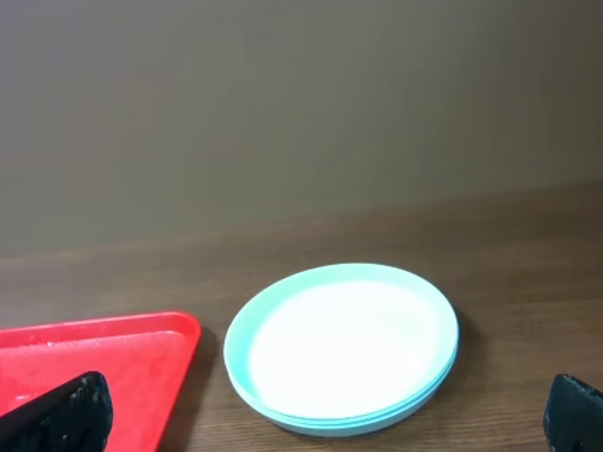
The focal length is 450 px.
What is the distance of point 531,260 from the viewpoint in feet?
1.437

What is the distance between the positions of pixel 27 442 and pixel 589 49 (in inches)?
24.72

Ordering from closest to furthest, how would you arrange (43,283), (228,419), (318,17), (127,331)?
(228,419) < (127,331) < (318,17) < (43,283)

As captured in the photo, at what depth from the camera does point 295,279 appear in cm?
43.1

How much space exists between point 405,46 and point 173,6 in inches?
10.59

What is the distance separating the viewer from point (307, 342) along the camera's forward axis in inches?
14.80

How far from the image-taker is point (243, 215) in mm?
634

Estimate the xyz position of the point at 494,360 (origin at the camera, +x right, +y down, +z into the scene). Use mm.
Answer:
(145, 101, 331)

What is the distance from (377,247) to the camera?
1.693 feet

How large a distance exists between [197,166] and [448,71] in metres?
0.338

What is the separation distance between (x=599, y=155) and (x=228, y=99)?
1.576 feet

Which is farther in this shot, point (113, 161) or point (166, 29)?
point (113, 161)

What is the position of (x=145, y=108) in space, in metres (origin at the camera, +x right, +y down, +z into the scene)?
(-0.193, -0.147, 0.576)

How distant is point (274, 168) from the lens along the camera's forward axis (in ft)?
1.970

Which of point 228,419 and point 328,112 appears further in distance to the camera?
point 328,112

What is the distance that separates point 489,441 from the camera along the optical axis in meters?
0.272

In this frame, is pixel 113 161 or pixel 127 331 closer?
pixel 127 331

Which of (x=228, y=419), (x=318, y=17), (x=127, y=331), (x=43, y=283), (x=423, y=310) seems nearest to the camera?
(x=228, y=419)

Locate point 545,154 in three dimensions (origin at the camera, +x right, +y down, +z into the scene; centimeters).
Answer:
(31.5, -9.3, 56.6)

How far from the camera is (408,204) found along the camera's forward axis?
0.603 meters

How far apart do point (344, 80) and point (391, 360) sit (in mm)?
346

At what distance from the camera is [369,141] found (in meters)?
0.576

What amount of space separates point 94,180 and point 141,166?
0.234 ft
